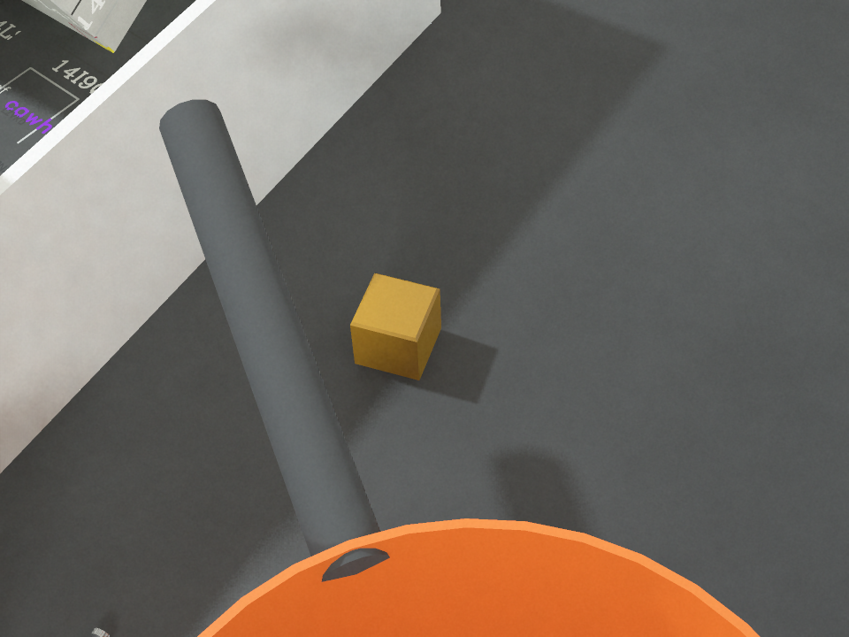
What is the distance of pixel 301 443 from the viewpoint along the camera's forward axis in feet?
1.392

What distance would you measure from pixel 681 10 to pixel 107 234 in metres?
0.328

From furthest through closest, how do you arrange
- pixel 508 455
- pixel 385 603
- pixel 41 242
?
pixel 508 455
pixel 41 242
pixel 385 603

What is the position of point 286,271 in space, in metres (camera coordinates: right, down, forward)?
(-0.061, -0.021, 0.623)

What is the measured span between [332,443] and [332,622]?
0.185 feet

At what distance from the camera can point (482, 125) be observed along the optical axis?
26.55 inches

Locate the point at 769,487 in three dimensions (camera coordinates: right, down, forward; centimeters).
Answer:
(13.4, 6.5, 54.8)

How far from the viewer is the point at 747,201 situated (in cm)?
63.9

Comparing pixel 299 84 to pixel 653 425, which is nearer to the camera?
pixel 653 425

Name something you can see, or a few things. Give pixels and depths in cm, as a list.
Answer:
- block [396,326]: 56.6 cm

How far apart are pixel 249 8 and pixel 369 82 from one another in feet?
0.409

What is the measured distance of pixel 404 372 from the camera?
582 millimetres

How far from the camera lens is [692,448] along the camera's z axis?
560 mm

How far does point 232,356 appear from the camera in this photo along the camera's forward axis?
23.43 inches

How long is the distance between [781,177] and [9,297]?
34.6 centimetres

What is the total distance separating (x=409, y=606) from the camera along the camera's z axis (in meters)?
0.444

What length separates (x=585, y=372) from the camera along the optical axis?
58.4 centimetres

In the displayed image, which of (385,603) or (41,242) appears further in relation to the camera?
(41,242)
